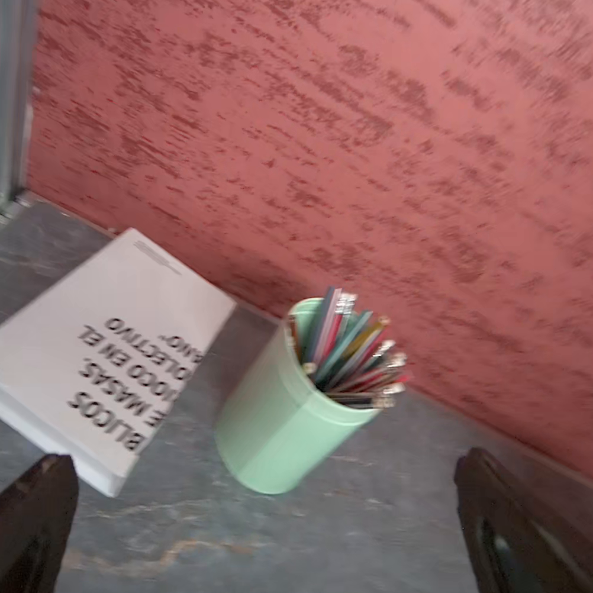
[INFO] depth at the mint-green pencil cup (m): 0.327
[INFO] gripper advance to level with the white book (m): 0.215
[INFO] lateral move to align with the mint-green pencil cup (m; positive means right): +0.017
